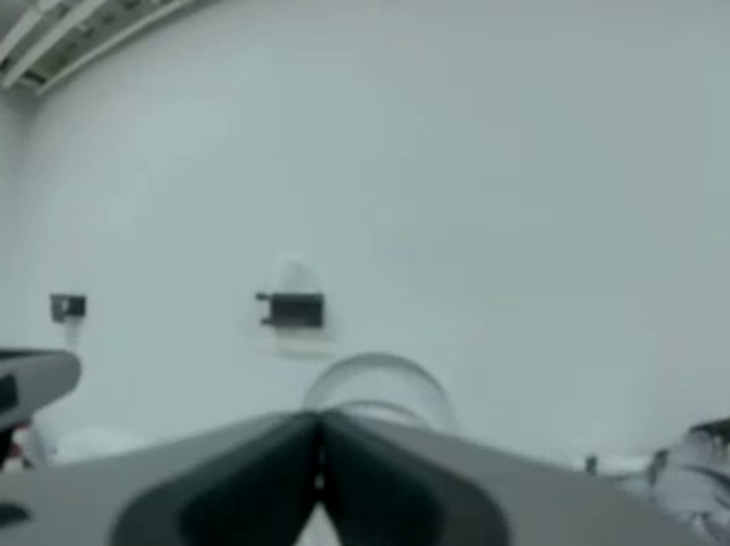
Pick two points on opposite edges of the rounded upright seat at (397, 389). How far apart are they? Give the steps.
Actual size ~ 27.5 cm
Opposite edges: (316, 375), (446, 398)
Size in the image = sqrt((446 - 316)**2 + (398 - 375)**2) = 132 px
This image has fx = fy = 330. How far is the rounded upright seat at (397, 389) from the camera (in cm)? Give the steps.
Depth = focal length * actual size / size in the image = 330 * 27.5 / 132 = 68.8 cm
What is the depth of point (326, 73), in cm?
103.6
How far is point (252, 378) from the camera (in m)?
0.964
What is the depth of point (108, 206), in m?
1.358
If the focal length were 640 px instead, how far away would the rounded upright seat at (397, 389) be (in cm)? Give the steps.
Depth = focal length * actual size / size in the image = 640 * 27.5 / 132 = 133.3 cm
